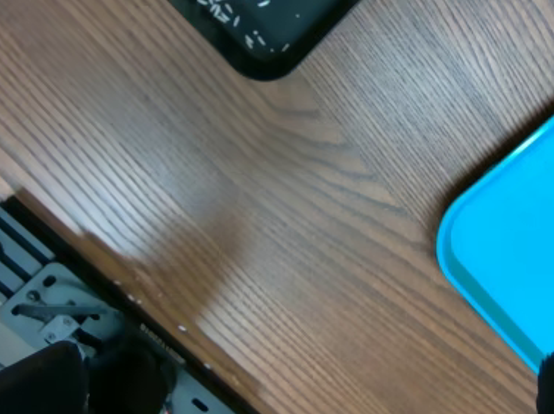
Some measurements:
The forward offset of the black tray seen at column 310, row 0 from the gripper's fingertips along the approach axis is 25.6 cm.
